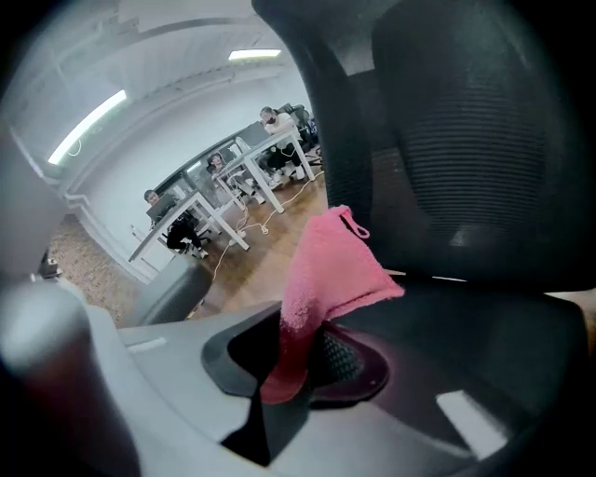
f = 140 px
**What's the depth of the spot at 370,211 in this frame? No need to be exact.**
That's 12 centimetres.

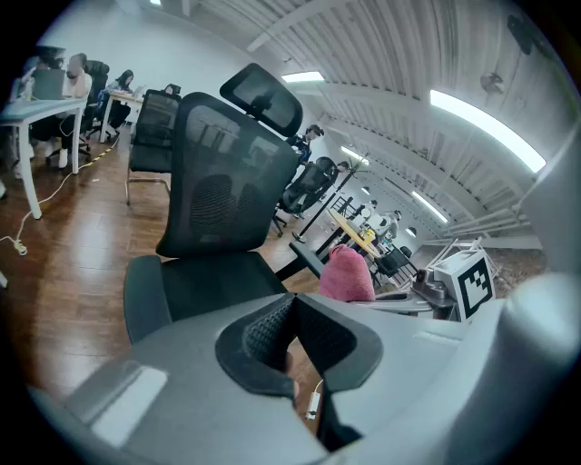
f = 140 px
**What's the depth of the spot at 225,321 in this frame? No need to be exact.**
That's 6 centimetres.

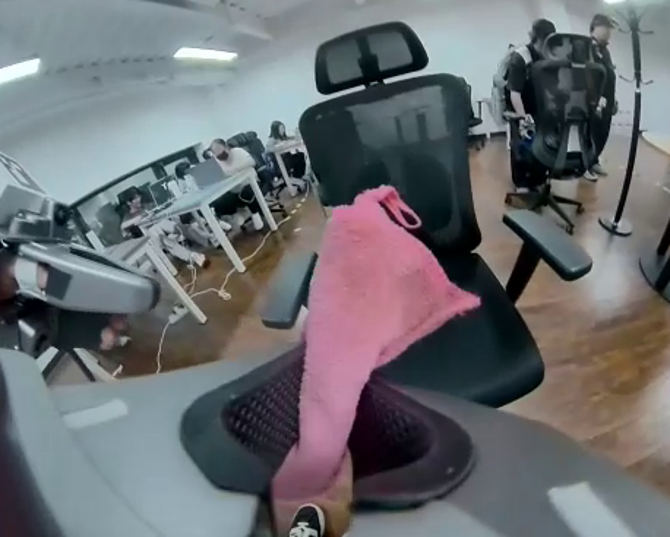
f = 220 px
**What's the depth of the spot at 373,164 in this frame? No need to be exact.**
That's 58 centimetres.

